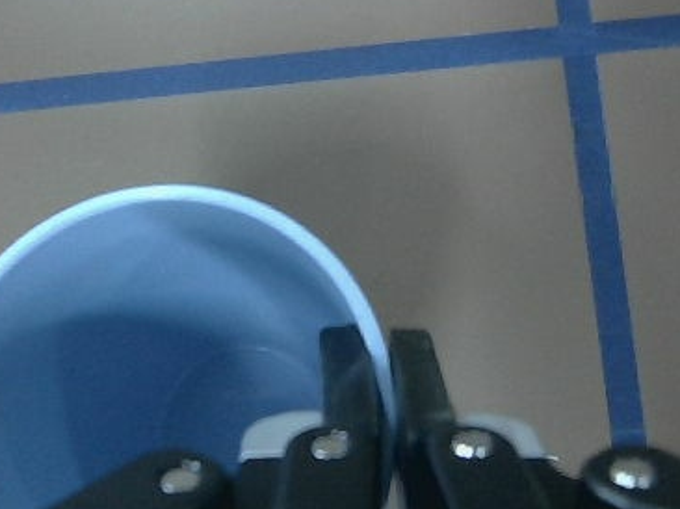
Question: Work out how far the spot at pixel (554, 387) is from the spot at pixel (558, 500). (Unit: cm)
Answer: 15.5cm.

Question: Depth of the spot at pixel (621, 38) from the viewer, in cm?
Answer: 26.2cm.

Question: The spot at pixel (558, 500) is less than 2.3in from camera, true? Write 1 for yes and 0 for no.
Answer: 0

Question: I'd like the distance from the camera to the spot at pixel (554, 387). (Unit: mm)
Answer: 260mm.

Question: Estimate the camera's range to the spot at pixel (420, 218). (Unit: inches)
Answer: 10.4in.

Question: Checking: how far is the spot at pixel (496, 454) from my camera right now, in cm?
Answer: 11.6cm.

